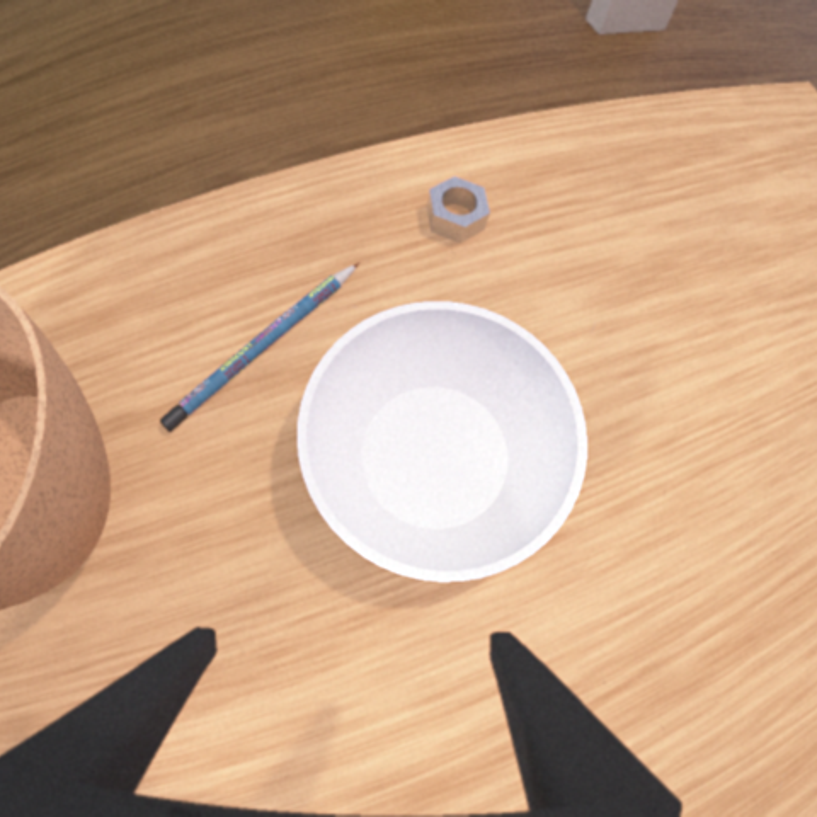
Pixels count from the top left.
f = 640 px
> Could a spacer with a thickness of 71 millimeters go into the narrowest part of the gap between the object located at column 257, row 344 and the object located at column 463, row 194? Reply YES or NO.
NO.
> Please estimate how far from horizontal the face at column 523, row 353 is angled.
69 deg.
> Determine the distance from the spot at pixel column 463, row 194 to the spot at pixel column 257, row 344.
147 millimeters.
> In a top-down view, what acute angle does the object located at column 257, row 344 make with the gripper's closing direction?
45 deg.
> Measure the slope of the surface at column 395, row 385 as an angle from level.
48 deg.
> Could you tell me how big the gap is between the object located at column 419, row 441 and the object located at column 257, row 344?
47 millimeters.
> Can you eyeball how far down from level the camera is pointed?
70 deg.
